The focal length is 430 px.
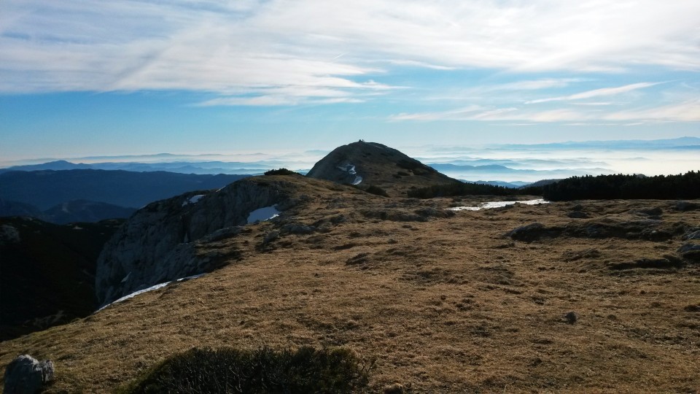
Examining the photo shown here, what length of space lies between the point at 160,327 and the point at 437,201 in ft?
89.7

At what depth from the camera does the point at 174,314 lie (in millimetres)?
15703

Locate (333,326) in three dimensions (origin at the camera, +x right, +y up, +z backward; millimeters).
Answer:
(-479, -3778, -12680)

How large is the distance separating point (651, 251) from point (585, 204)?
1307cm

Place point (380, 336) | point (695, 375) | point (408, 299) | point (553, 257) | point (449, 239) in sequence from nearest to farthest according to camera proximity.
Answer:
1. point (695, 375)
2. point (380, 336)
3. point (408, 299)
4. point (553, 257)
5. point (449, 239)

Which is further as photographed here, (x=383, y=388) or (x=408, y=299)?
(x=408, y=299)

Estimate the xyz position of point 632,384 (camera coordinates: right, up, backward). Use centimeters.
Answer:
(552, -366, -849)

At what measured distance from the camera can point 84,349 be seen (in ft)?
44.4

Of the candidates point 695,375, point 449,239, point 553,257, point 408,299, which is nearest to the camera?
point 695,375

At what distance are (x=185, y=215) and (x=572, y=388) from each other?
142 feet

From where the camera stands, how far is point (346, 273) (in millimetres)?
18328

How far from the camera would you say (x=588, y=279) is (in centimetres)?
1518

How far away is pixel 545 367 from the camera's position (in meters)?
9.44

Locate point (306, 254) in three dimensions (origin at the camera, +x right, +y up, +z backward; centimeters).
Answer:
(-227, -300, -2275)

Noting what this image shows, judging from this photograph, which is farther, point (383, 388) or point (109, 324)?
point (109, 324)

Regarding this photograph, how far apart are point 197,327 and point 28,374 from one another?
4359 millimetres

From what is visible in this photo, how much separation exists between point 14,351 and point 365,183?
50431 millimetres

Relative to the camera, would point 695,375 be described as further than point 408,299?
No

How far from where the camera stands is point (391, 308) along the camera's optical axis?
13.7 m

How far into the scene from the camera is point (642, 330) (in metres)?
10.9

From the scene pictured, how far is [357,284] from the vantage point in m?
16.5

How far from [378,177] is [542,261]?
49418 millimetres

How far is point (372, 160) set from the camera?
79.1 m
